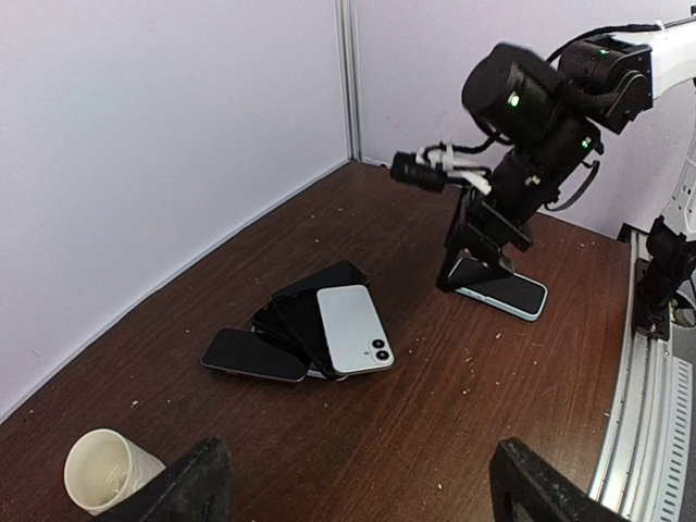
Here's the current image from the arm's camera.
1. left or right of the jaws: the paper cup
Left, no doubt.
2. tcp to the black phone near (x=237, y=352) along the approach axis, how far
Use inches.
It's 12.0 in.
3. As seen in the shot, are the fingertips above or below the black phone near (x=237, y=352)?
In the shot, the fingertips are below the black phone near (x=237, y=352).
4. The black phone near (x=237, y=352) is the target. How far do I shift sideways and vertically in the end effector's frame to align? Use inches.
Move the gripper 6.3 in left and 7.7 in down.
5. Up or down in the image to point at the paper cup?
Head down to aim at the paper cup.
